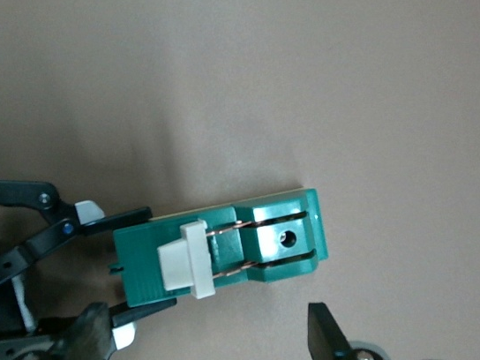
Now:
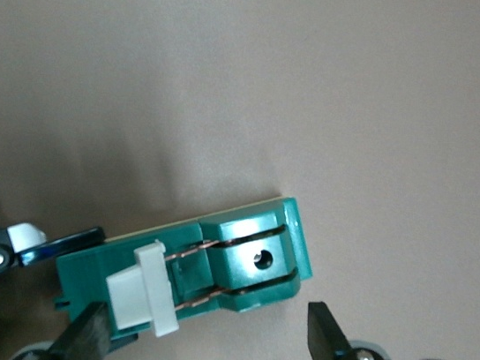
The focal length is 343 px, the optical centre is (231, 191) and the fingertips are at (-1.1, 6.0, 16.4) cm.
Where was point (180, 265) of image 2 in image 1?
[217, 241]
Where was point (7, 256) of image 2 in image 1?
[75, 227]
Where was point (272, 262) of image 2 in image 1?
[295, 241]
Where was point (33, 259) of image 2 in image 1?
[95, 231]
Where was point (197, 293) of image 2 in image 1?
[230, 266]
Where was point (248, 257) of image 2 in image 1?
[275, 236]
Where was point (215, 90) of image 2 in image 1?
[248, 92]
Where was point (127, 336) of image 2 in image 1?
[168, 300]
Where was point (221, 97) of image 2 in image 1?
[253, 99]
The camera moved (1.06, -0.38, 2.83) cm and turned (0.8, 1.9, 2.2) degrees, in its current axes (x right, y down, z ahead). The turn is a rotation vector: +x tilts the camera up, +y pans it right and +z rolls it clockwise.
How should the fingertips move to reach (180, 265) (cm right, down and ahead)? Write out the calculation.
In image 1: (217, 241)
Lens distortion: small
Without the rotation = (217, 241) rotated by (-0.8, -1.9, -2.2) degrees = (208, 247)
Disparity in x = 208 - 180 = 28 px
Pixels from centre = 208 - 231 = -23 px
Depth = (focal length * move right - pixels from centre * move ahead) / disparity = (343 * 1.06 - (-23) * 2.83) / 28 = (363.58 - (-65.09)) / 28 = 428.67 / 28 = 15.3 cm
Right of the camera = (x - centre x) * depth / focal length = (180 - 231) * 15.3 / 343 = -2.3 cm
Down from the camera = (y - centre y) * depth / focal length = (265 - 191) * 15.3 / 343 = 3.3 cm
From the fingertips = (right, down, depth) - fingertips = (-2.3, 3.3, 15.3) - (-1.1, 6.0, 16.4) = (-1.2, -2.7, -1.1) cm
Between the fingers? no
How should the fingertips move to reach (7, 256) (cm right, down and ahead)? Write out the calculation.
In image 1: (75, 227)
Lens distortion: small
Without the rotation = (75, 227) rotated by (-0.8, -1.9, -2.2) degrees = (62, 239)
Disparity in x = 62 - 7 = 55 px
Pixels from centre = 62 - 231 = -169 px
Depth = (focal length * move right - pixels from centre * move ahead) / disparity = (343 * 1.06 - (-169) * 2.83) / 55 = (363.58 - (-478.27)) / 55 = 841.85 / 55 = 15.3 cm
Right of the camera = (x - centre x) * depth / focal length = (7 - 231) * 15.3 / 343 = -10.0 cm
Down from the camera = (y - centre y) * depth / focal length = (256 - 191) * 15.3 / 343 = 2.9 cm
From the fingertips = (right, down, depth) - fingertips = (-10.0, 2.9, 15.3) - (-1.1, 6.0, 16.4) = (-8.9, -3.1, -1.1) cm
Between the fingers? no
